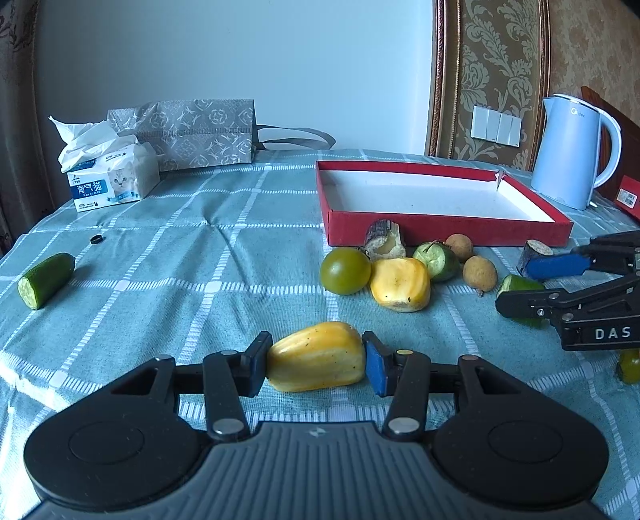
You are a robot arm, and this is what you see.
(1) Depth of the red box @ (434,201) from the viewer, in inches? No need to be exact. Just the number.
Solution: 15
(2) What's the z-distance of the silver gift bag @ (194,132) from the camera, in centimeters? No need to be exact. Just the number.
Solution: 46
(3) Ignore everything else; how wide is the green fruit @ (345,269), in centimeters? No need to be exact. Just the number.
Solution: 4
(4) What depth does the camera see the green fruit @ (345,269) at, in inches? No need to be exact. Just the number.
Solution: 8
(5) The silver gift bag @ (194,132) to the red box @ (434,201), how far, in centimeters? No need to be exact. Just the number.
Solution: 41
